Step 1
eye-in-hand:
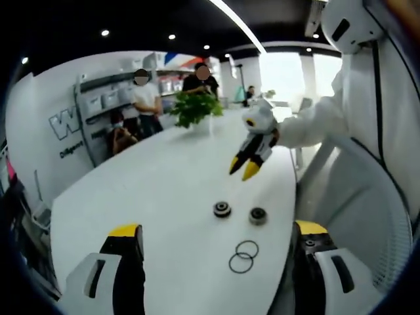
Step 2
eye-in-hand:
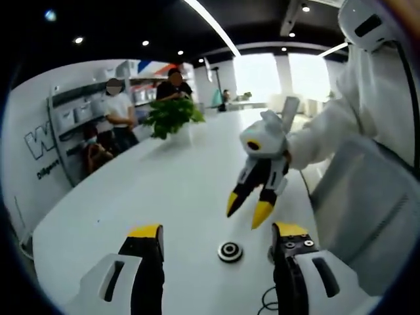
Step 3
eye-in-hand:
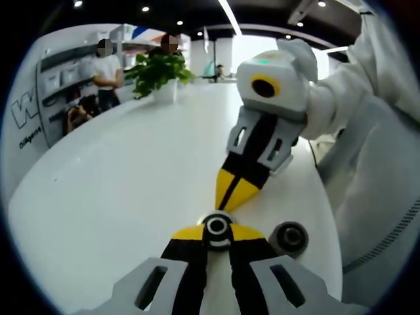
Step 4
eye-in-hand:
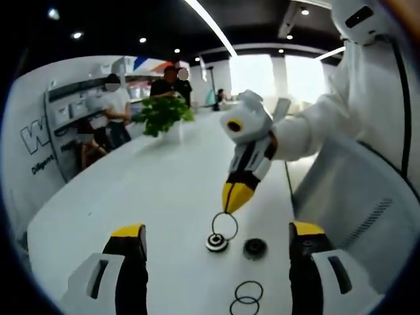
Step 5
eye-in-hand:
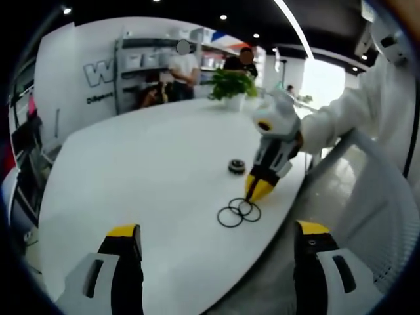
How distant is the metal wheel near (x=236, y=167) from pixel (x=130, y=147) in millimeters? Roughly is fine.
358 mm

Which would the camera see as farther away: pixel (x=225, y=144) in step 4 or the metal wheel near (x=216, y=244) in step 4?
pixel (x=225, y=144) in step 4

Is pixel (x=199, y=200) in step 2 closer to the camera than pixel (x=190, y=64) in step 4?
yes

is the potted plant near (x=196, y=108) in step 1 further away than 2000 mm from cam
no

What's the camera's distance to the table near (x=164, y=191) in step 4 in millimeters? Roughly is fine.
403 mm

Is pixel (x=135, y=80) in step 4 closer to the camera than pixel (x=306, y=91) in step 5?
yes

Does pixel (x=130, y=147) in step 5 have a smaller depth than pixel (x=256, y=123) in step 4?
no

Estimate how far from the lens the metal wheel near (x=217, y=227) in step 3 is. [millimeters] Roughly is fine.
125 mm

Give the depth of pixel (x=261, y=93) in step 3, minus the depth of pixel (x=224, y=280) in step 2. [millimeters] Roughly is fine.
-46 mm

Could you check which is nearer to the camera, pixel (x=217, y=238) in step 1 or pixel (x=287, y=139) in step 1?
pixel (x=217, y=238) in step 1

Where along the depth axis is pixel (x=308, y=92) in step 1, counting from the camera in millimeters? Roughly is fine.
3576 mm

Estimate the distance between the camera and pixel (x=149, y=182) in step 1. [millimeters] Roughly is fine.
495 mm

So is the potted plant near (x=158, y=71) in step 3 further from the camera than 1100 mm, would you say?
no

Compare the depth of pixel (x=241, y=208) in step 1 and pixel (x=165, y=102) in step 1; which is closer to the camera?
pixel (x=241, y=208) in step 1

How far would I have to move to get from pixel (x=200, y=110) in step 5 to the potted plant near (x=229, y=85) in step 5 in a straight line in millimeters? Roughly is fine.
263 mm

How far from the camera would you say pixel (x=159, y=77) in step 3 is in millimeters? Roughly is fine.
543 mm

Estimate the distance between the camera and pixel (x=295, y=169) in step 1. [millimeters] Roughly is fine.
423 mm

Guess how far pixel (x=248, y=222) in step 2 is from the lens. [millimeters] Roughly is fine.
268 mm

